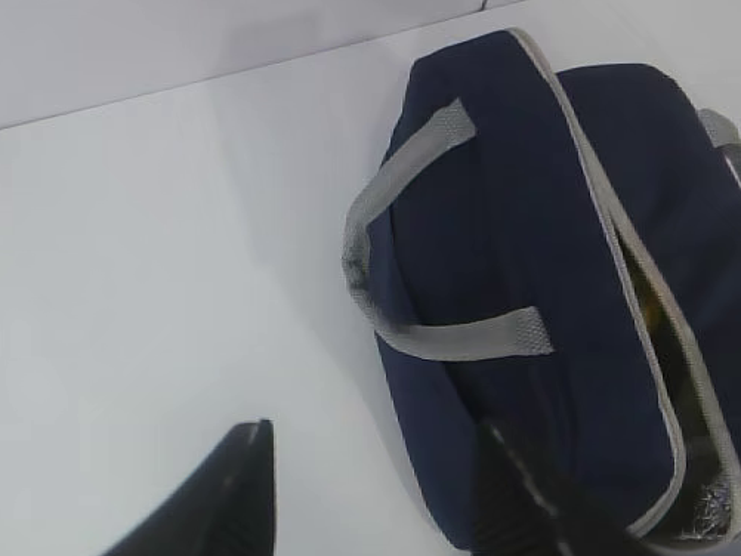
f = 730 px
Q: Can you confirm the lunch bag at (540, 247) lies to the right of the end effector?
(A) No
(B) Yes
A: (B) Yes
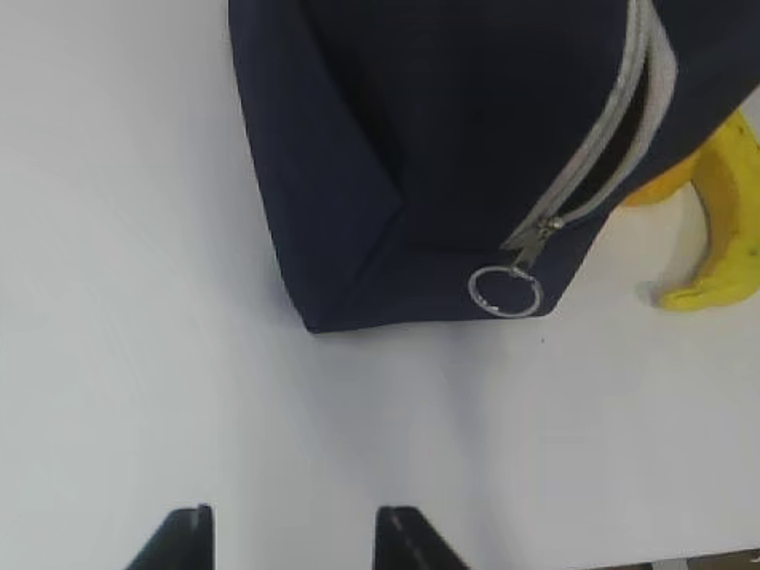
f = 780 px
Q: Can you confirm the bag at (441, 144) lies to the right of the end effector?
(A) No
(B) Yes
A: (B) Yes
